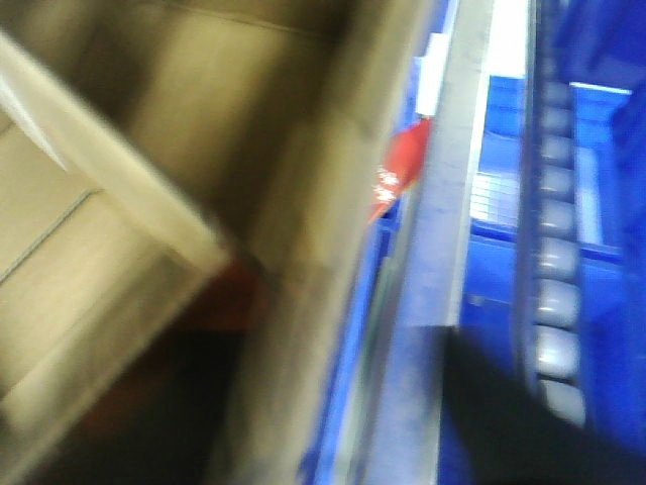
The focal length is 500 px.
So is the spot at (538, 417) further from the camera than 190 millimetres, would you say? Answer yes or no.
no
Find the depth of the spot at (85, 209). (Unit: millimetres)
I'd estimate 284 millimetres.
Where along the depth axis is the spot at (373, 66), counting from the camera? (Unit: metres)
That's 0.116 metres.
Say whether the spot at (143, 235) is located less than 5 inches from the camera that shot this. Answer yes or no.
no
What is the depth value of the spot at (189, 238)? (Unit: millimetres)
About 158 millimetres.
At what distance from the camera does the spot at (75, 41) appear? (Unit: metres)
I'd estimate 0.333 metres.
